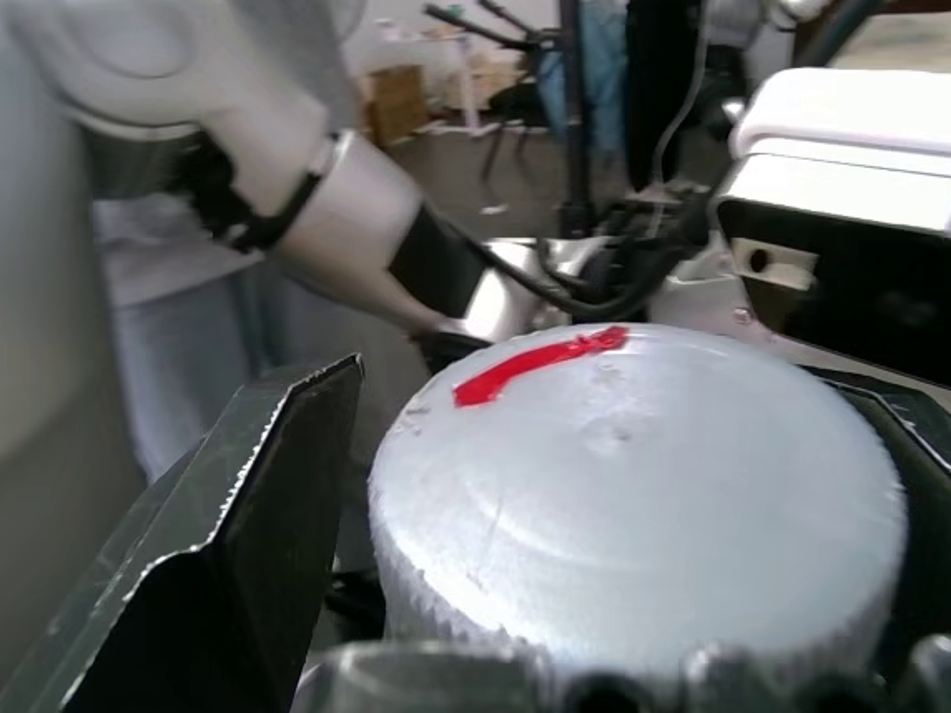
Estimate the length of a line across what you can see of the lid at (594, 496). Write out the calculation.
True size: about 5.5 cm
Edges: (368, 481), (907, 517)
Size in pixels = sqrt((907 - 368)^2 + (517 - 481)^2) = 540 px
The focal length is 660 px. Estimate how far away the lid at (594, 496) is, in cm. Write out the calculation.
Depth = focal length * true size / size in pixels = 660 * 5.5 / 540 = 6.7 cm
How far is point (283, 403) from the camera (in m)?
0.075
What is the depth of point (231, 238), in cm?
26.3
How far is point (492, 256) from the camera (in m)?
0.320
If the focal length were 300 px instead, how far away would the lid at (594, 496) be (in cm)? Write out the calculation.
Depth = focal length * true size / size in pixels = 300 * 5.5 / 540 = 3.1 cm
